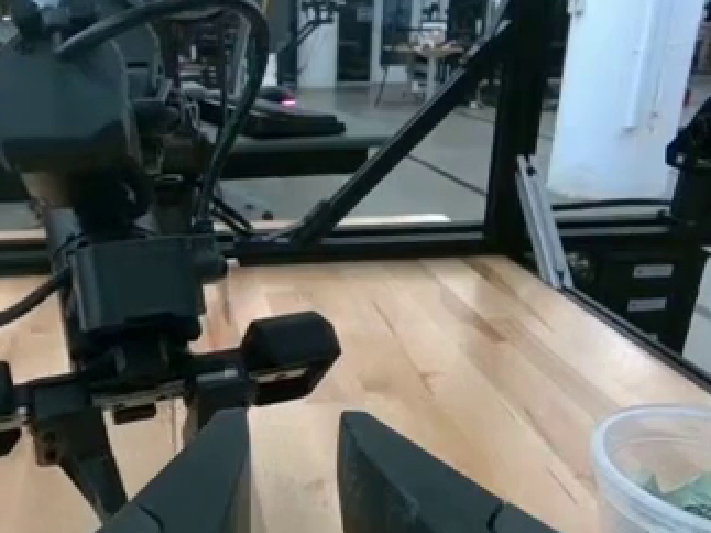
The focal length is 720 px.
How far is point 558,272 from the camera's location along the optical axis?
0.720 metres

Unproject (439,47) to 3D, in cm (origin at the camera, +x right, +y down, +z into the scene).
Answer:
(42.7, -118.3, 409.3)

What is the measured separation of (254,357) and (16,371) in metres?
0.275

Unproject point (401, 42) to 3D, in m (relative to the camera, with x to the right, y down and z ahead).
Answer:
(0.237, -1.265, 4.254)

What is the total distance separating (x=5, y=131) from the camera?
0.234 metres

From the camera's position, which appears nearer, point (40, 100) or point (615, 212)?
point (40, 100)

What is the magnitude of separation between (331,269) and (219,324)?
0.173m

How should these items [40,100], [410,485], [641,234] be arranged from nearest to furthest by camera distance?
1. [410,485]
2. [40,100]
3. [641,234]

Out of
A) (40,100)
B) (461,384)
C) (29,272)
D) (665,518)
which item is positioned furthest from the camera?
(29,272)

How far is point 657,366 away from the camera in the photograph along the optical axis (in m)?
0.562

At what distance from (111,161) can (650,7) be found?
3.613m

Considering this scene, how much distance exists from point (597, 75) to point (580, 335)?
3.268m

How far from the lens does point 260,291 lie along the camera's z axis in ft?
2.186

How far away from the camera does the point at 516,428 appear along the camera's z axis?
1.527 ft

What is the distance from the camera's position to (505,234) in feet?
2.623

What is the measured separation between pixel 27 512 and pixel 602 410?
365 mm

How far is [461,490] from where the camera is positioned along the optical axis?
0.262 feet

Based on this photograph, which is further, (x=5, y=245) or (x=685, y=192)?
(x=685, y=192)

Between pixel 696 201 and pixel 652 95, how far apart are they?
2.952m

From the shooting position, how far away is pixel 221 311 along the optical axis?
622mm

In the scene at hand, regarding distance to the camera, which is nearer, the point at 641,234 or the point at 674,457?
the point at 674,457

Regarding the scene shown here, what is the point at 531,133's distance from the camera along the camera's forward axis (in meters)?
0.788

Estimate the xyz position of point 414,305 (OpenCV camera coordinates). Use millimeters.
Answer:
(49, 35, 651)
